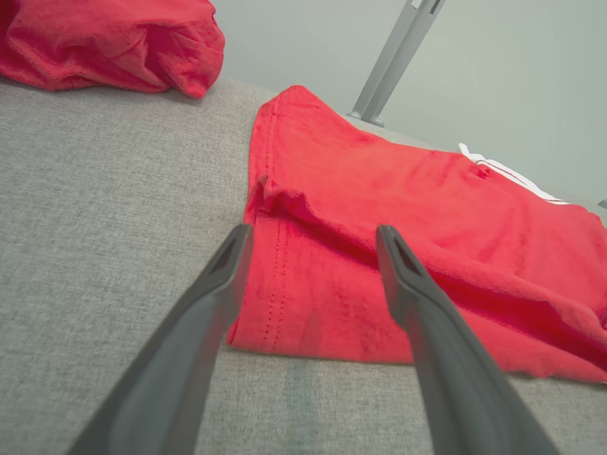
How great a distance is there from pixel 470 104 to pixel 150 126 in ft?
2.380

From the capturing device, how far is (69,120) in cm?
17.7

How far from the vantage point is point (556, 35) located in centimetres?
58.2

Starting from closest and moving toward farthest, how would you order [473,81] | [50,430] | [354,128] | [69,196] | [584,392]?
[50,430] → [69,196] → [584,392] → [354,128] → [473,81]

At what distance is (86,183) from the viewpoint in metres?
0.153

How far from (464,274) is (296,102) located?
0.189 m

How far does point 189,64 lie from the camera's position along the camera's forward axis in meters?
0.214

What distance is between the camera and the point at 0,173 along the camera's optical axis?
140mm

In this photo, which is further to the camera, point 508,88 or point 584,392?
point 508,88

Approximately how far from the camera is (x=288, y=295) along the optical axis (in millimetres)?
141

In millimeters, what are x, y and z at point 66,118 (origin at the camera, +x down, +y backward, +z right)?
(-65, -178, -141)

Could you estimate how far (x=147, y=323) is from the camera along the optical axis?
0.122 metres

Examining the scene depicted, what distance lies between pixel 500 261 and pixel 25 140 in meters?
0.306

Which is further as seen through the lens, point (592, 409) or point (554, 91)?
point (554, 91)

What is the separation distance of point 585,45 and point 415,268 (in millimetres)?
851

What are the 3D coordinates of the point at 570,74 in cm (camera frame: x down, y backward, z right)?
(-33.9, -64.9, 59.4)

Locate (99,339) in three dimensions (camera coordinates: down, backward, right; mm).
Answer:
(42, -113, -75)

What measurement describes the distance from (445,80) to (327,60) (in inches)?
10.26

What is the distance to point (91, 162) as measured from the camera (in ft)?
0.534

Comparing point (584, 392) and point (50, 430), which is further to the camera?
point (584, 392)

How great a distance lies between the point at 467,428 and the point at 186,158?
18.6cm

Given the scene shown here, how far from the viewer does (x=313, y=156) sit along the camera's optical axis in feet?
0.767

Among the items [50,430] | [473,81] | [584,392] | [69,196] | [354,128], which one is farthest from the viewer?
[473,81]
